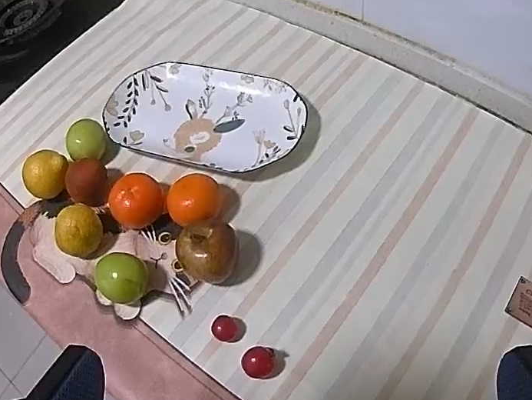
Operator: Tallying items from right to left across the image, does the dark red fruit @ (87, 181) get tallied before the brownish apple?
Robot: No
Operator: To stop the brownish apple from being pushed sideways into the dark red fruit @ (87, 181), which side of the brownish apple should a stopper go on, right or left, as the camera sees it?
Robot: Left
